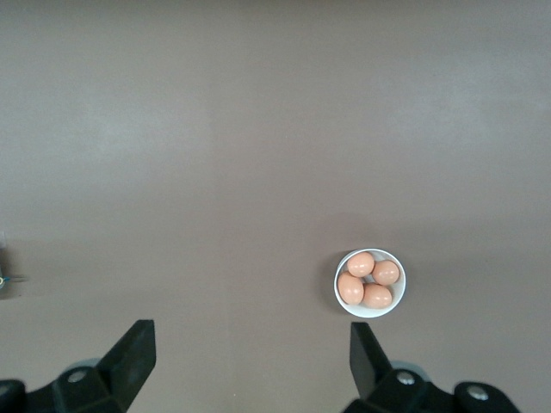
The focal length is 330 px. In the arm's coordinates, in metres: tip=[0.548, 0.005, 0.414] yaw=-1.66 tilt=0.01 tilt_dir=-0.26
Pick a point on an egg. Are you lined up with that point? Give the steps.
Egg: at (349, 286)
Going straight down, the gripper lands at: (268, 217)
Error right in the image ≈ 0.131 m
Error up in the image ≈ -0.110 m
Image right, in the arm's axes = (cos(yaw), sin(yaw)) = (cos(-1.66), sin(-1.66)) = (-0.089, -0.996)
Image up, in the arm's axes = (-sin(yaw), cos(yaw)) = (0.996, -0.089)
Move = error right * image right + error up * image up = 0.131 * (-0.089, -0.996) + (-0.110) * (0.996, -0.089) = (-0.121, -0.121) m
Goal = tip + move = (0.548, 0.005) + (-0.121, -0.121) = (0.427, -0.116) m
Distance to move = sqrt((-0.121)^2 + (-0.121)^2) = 0.171 m
Lined up (within 0.02 m)? 0.171 >= 0.02, so no
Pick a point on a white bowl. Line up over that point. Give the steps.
White bowl: at (397, 288)
Going straight down, the gripper lands at: (268, 217)
Error right in the image ≈ 0.212 m
Error up in the image ≈ -0.117 m
Image right, in the arm's axes = (cos(yaw), sin(yaw)) = (cos(-1.66), sin(-1.66)) = (-0.089, -0.996)
Image up, in the arm's axes = (-sin(yaw), cos(yaw)) = (0.996, -0.089)
Move = error right * image right + error up * image up = 0.212 * (-0.089, -0.996) + (-0.117) * (0.996, -0.089) = (-0.135, -0.201) m
Goal = tip + move = (0.548, 0.005) + (-0.135, -0.201) = (0.413, -0.196) m
Distance to move = sqrt((-0.135)^2 + (-0.201)^2) = 0.242 m
Lined up already (within 0.02 m)? 0.242 >= 0.02, so no
